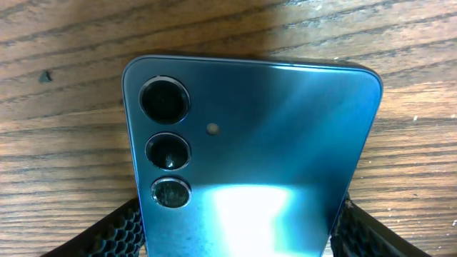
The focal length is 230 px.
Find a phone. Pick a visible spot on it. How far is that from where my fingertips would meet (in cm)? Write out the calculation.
Where the fingertips would meet: at (226, 211), depth ≈ 9.5 cm
Phone: at (250, 127), depth ≈ 7.2 cm
Ahead = object depth - fingertip depth = 7.2 - 9.5 = -2.3 cm
Right of the fingertips ≈ 0.8 cm
Down from the fingertips ≈ -3.4 cm
Straight-line distance = √(ahead² + right² + down²) = √((-2.3)² + 0.8² + (-3.4)²) = 4.2 cm
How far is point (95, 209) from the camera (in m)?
0.097
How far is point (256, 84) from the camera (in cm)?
6.7
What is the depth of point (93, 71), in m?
0.070
